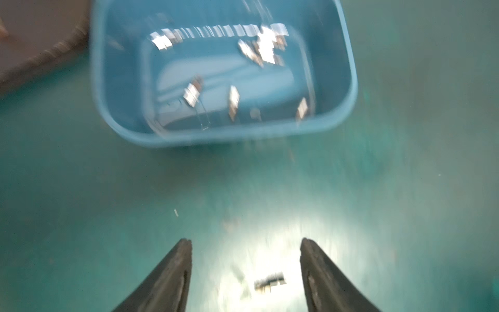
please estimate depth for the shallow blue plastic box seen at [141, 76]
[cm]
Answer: 20.5 cm.
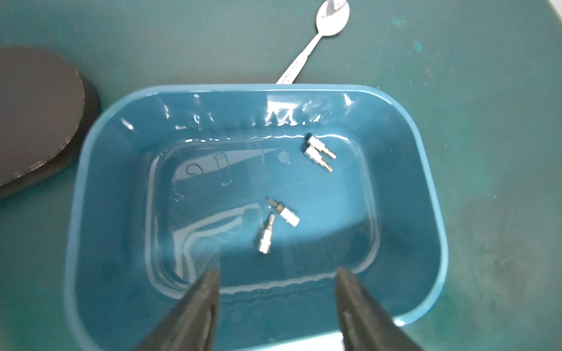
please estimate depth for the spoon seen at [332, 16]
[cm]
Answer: 23.5 cm.
